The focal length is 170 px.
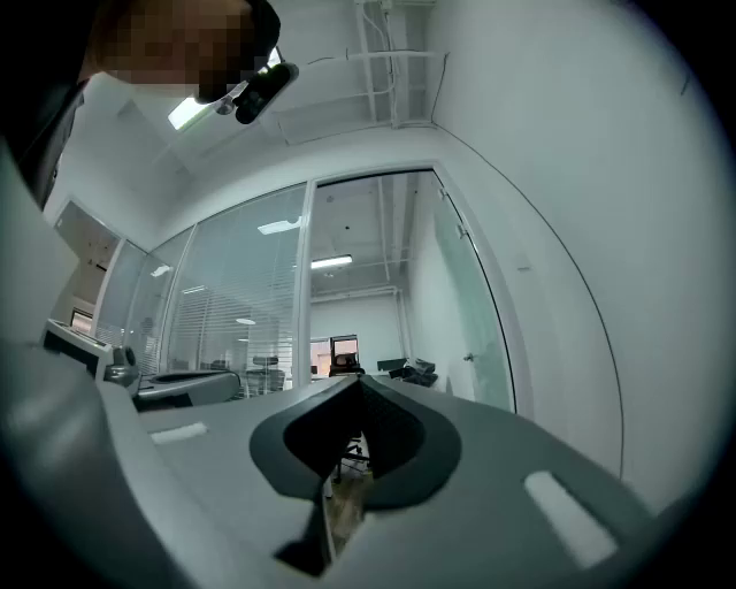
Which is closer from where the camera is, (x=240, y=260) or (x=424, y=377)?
(x=240, y=260)

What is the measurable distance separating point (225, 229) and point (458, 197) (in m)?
1.784

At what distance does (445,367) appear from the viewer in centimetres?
227.5

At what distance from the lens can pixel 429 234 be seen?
96.74 inches

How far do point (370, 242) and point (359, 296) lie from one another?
5.296 ft

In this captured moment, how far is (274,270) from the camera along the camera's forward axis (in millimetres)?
929

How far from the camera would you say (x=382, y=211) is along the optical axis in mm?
3012

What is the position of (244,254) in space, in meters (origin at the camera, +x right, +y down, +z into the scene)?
(-0.824, -0.246, 1.016)

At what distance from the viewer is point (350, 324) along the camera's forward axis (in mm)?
4939

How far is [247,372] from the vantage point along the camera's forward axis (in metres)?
0.741

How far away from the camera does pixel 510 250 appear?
0.812 metres

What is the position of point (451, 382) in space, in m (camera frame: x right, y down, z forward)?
(1.162, 1.251, 2.067)

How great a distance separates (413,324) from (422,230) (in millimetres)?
2688

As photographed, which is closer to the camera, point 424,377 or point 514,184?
point 514,184

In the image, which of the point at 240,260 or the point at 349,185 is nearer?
the point at 240,260

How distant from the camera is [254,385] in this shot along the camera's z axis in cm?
71.4

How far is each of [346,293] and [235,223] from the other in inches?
154.23

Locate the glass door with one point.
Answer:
(470,316)

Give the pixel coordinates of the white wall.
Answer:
(574,230)
